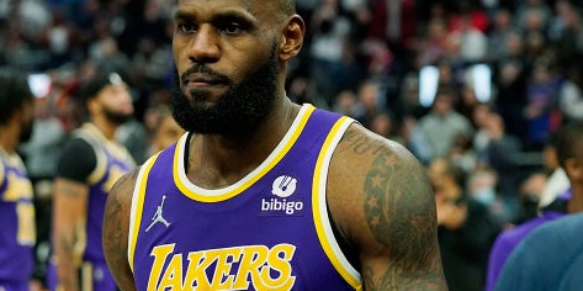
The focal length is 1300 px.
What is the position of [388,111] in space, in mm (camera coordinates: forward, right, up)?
(16136, 1209, 421)

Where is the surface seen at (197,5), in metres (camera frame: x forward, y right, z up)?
(3.66, -0.26, 0.39)

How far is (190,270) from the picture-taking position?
140 inches

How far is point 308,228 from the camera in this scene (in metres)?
3.48

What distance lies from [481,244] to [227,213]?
16.6 ft

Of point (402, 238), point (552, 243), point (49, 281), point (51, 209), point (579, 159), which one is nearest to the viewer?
point (552, 243)

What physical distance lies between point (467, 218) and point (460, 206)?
3.8 inches

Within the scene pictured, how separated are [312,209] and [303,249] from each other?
11 cm

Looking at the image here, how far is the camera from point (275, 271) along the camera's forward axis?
3.46 metres

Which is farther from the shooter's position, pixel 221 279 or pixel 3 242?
pixel 3 242

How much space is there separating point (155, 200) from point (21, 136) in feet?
13.1

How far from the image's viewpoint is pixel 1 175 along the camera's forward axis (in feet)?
24.0

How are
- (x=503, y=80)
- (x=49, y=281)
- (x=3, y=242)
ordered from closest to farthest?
(x=3, y=242)
(x=49, y=281)
(x=503, y=80)

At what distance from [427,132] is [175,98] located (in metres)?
11.1

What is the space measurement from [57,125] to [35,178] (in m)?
2.50

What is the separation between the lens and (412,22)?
1858 cm

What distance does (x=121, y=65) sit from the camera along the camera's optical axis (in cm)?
1761

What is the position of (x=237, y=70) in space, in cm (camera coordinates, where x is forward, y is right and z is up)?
(365, -15, 21)

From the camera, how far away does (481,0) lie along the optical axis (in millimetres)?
18463

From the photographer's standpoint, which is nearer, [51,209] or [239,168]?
[239,168]

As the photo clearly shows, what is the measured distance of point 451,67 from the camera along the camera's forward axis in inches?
643

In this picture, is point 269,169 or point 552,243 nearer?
point 552,243

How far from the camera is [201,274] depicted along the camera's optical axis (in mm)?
3539
